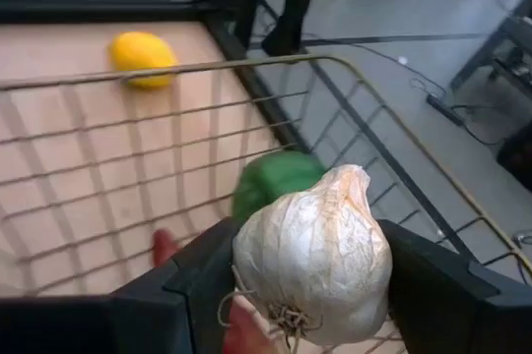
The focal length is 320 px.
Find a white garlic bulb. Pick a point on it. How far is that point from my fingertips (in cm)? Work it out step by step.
Where the fingertips would meet: at (310, 232), depth: about 10.9 cm
White garlic bulb: at (313, 254), depth: about 8.1 cm
Ahead = object depth - fingertip depth = 8.1 - 10.9 = -2.8 cm
Right of the fingertips: about -0.2 cm
Down from the fingertips: about 0.1 cm
Straight-line distance = sqrt(ahead^2 + right^2 + down^2) = sqrt((-2.8)^2 + (-0.2)^2 + 0.1^2) = 2.8 cm
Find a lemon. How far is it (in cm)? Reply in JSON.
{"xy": [141, 52], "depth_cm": 31.0}
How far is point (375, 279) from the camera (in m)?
0.083
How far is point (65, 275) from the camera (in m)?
0.220
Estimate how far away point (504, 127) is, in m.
2.239
